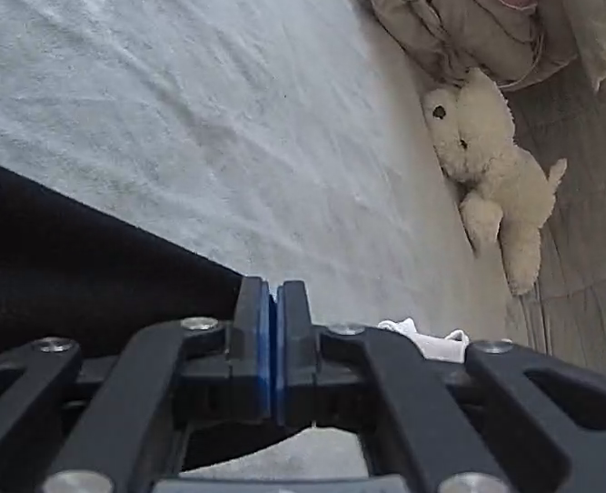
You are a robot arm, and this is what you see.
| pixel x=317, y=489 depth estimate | 62 mm |
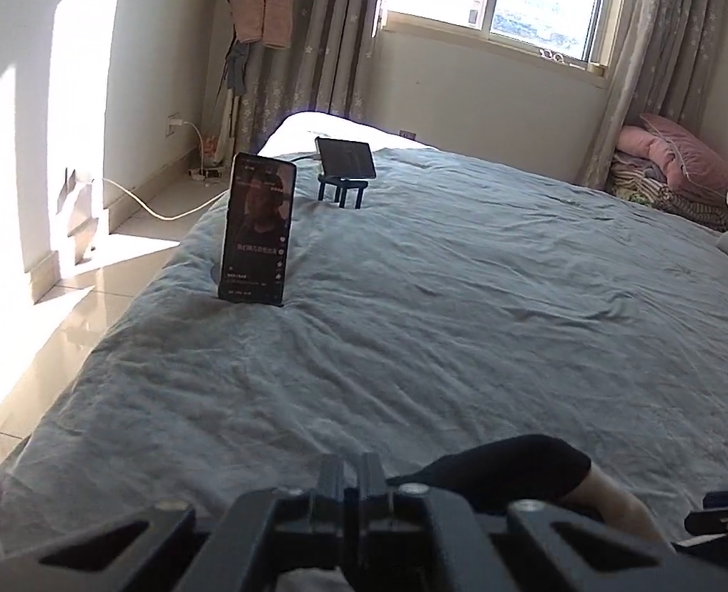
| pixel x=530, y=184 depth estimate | 1618 mm |
